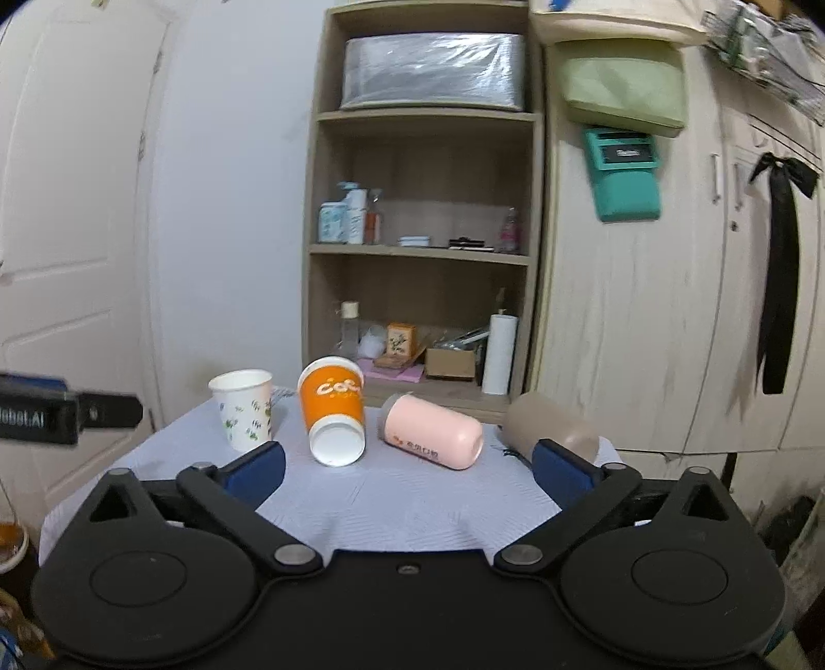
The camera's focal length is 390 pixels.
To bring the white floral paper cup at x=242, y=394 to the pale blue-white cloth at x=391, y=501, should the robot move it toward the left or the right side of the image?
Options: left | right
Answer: right
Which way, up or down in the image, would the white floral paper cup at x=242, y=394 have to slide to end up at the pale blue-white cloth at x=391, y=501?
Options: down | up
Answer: down
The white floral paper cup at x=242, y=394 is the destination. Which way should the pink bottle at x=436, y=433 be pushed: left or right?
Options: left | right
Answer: left
